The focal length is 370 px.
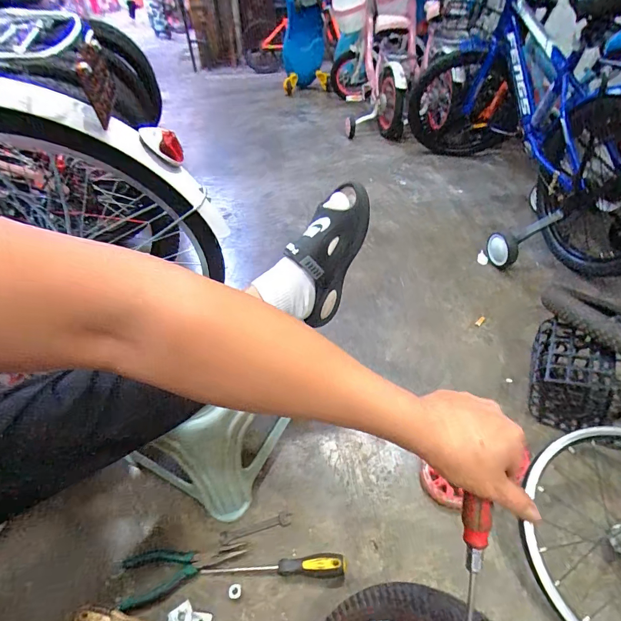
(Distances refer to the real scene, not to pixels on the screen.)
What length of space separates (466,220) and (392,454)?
95.0cm

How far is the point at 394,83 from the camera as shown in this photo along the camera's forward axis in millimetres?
1705

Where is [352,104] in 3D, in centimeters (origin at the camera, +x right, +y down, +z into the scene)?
(24.6, -120.2, 213.8)

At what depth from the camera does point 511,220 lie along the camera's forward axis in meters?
1.331

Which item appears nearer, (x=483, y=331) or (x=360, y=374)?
(x=360, y=374)

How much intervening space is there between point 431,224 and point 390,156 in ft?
2.003

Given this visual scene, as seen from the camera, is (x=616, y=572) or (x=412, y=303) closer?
(x=616, y=572)

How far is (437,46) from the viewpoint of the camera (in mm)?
1682

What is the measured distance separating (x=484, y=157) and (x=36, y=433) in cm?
188.8

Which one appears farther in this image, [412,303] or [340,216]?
[412,303]

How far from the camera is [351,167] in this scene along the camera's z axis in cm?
169.0

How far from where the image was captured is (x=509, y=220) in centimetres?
133.7

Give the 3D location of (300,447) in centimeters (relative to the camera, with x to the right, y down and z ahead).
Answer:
(-2.0, 26.7, 71.4)

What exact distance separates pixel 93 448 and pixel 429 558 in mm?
530

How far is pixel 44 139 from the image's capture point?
0.476 metres

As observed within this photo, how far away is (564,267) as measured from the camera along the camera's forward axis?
40.99 inches

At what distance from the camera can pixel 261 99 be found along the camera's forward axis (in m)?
2.377

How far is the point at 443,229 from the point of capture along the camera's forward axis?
1256 mm

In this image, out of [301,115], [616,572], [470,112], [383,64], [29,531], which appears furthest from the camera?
[301,115]

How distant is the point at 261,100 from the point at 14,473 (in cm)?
249.9

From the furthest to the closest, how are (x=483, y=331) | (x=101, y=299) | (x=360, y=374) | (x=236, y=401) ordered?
(x=483, y=331)
(x=360, y=374)
(x=236, y=401)
(x=101, y=299)

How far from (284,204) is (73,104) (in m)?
1.037

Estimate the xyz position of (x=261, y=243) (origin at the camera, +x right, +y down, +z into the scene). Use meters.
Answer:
(-0.167, -0.227, 1.246)
